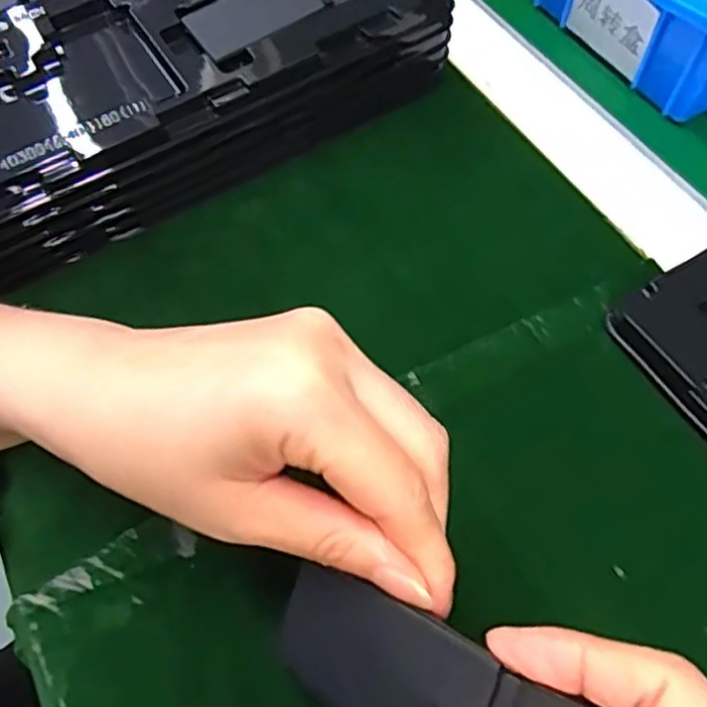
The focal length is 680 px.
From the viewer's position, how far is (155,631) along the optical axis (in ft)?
0.805

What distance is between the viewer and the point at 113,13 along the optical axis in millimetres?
320

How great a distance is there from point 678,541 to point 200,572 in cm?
17.1

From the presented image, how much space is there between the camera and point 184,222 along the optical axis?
324 mm

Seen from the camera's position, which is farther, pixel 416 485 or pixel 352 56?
pixel 352 56

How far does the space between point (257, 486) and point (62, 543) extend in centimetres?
11.6

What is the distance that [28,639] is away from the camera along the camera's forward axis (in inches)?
9.50

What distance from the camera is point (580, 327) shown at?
29.9cm

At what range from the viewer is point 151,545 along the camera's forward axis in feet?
0.842

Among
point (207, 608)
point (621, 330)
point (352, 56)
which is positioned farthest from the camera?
point (352, 56)

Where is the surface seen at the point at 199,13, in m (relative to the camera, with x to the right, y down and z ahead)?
(-0.077, -0.169, 0.315)

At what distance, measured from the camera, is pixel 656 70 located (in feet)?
1.135

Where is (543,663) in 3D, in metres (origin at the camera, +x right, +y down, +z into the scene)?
(0.045, 0.074, 0.179)

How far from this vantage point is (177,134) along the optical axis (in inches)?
11.36

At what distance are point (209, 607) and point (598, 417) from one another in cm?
16.5

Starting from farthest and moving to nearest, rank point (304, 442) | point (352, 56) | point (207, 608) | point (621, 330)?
point (352, 56), point (621, 330), point (207, 608), point (304, 442)

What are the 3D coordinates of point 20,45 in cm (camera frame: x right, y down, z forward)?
(-16.2, -15.0, 30.1)

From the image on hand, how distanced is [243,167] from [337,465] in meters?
0.199

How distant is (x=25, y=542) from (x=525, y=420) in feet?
0.661

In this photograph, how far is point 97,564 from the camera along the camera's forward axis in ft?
0.831

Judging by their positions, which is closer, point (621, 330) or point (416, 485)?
point (416, 485)

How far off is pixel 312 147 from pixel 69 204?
0.418 ft

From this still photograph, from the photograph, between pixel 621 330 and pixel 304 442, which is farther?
pixel 621 330
